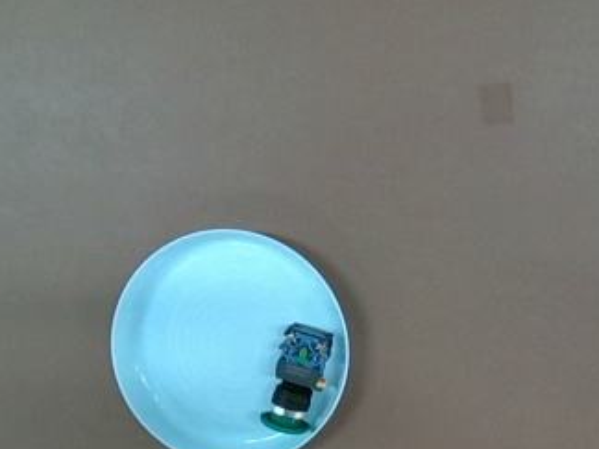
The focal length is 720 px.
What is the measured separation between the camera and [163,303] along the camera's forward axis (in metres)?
0.58

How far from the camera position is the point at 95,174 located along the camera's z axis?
1.943 feet

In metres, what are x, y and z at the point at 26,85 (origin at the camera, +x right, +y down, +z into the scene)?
(-0.207, -0.106, 0.601)

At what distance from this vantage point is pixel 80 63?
590 millimetres

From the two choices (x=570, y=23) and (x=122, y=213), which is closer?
(x=570, y=23)

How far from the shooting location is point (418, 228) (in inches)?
21.14

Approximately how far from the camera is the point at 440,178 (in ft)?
1.74

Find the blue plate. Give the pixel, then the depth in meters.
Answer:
[193,309], 0.577 meters

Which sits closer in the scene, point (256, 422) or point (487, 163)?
point (487, 163)

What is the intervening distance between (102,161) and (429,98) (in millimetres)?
258

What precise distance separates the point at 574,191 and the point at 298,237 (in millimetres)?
211

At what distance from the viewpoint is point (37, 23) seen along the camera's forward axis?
0.60m

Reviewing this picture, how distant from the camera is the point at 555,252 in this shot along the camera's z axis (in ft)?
1.69

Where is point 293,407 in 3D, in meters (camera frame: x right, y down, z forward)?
(-0.004, 0.136, 0.534)

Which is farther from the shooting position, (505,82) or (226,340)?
(226,340)

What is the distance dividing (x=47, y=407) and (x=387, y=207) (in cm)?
32.2

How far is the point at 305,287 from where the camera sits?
554mm

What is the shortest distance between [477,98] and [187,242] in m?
0.24
